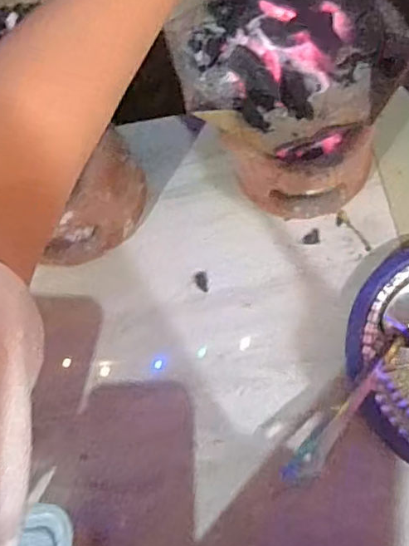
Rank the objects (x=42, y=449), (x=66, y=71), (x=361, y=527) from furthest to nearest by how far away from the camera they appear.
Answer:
1. (x=42, y=449)
2. (x=361, y=527)
3. (x=66, y=71)

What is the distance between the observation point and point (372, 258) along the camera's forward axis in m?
0.685

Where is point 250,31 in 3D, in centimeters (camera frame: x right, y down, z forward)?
(4.3, -24.1, 54.2)

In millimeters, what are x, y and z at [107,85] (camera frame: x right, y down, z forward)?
(-49, -95, 288)

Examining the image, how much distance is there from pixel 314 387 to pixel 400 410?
0.092m

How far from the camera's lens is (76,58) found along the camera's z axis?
0.267m

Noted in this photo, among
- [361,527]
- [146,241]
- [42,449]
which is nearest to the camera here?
[361,527]

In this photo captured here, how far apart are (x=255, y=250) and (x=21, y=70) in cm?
48.9

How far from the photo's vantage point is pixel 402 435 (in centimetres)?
59.5

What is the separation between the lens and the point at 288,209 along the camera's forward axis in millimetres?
693

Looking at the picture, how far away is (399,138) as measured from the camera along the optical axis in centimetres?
73.5

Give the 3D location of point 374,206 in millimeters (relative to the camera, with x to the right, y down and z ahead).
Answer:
(216, -83, 710)

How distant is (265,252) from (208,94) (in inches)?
9.22

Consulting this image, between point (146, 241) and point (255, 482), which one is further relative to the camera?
point (146, 241)

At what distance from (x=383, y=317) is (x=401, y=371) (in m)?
0.059

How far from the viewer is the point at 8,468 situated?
275mm

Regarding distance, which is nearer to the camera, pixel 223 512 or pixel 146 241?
pixel 223 512

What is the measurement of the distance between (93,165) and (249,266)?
0.729 ft

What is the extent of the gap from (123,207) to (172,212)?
0.070 m

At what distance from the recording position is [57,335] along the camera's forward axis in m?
0.708

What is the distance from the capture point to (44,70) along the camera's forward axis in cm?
26.0

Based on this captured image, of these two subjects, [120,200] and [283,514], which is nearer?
[283,514]

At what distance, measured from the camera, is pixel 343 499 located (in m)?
0.610
